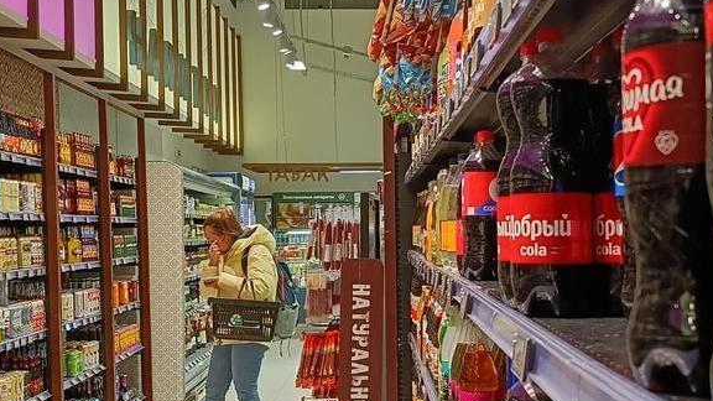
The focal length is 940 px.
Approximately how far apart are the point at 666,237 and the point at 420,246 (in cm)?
318

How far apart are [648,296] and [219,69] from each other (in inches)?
471

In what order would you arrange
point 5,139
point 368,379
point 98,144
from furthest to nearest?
point 98,144 → point 5,139 → point 368,379

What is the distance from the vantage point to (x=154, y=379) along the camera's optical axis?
7.97 metres

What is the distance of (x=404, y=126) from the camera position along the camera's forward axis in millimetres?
4797

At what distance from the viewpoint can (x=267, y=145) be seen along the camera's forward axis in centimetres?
1497

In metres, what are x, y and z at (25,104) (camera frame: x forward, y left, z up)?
(6.07, 2.06, 0.60)

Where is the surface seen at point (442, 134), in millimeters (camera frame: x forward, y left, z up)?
(2407, -222, 169)

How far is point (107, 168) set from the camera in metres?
6.88

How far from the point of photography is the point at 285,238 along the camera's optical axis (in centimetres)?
1436

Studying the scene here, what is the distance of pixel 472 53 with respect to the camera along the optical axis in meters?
1.81

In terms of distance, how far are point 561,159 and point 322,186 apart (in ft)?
45.1

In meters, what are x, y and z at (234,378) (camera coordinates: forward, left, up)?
(6.13, 0.78, -1.15)

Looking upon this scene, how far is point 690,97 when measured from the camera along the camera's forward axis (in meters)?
0.77

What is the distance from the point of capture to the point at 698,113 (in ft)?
2.52

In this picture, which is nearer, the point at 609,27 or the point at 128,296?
the point at 609,27

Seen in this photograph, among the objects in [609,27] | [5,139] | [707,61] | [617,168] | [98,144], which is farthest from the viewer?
[98,144]

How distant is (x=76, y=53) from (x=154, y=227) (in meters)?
2.34

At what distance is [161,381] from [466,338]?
6.09m

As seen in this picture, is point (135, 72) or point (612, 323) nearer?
point (612, 323)

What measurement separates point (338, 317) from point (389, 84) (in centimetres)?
192

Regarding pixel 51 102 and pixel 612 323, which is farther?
pixel 51 102

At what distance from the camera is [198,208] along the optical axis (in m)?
10.1
